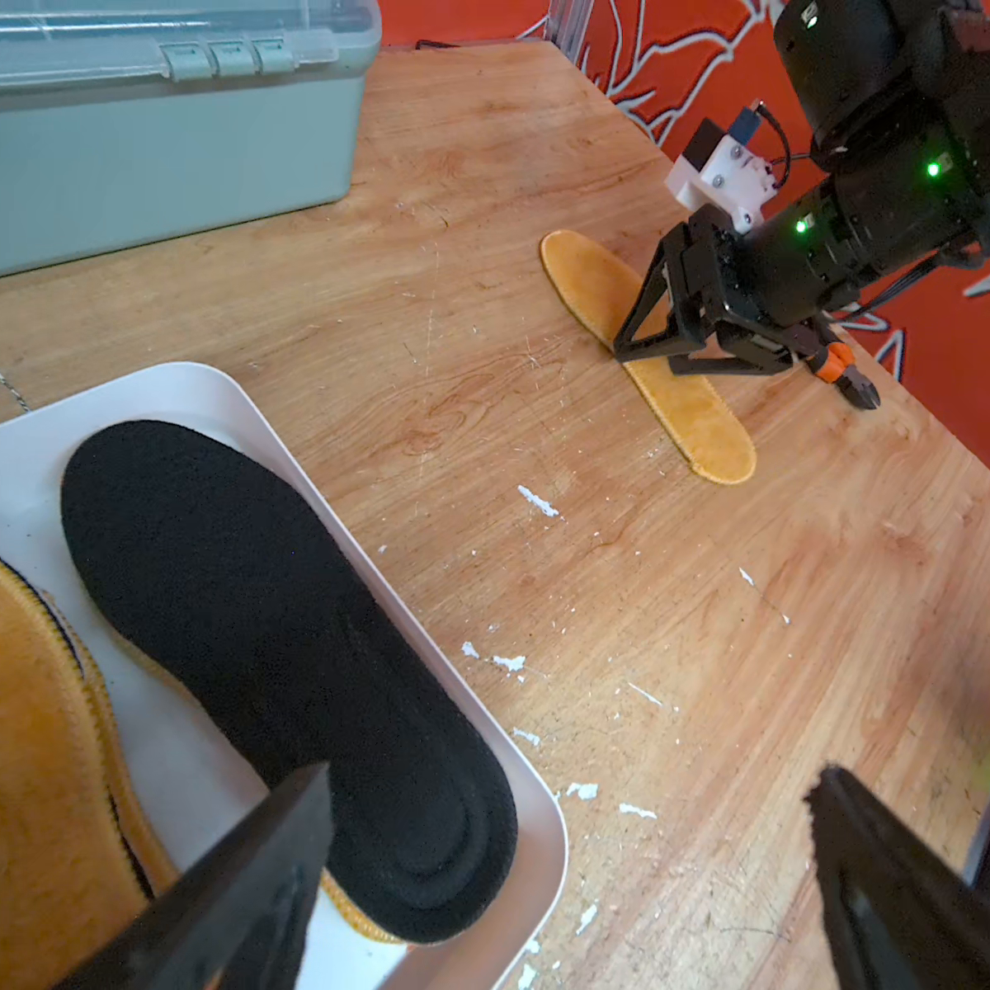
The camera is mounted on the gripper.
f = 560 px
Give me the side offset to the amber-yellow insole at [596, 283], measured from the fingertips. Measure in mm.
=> About 26 millimetres right.
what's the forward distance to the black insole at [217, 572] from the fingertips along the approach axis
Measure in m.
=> 0.121 metres.
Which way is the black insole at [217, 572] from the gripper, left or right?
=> Left for the black insole at [217, 572].
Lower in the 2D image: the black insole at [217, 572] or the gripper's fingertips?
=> The gripper's fingertips are lower in the 2D image.
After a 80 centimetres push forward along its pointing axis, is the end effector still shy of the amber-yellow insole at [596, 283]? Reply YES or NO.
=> NO
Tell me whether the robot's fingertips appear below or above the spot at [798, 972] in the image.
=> In the image, the robot's fingertips are above the spot at [798, 972].
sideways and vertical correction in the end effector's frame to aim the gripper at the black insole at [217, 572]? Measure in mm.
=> You'd move 139 millimetres left and 44 millimetres down.
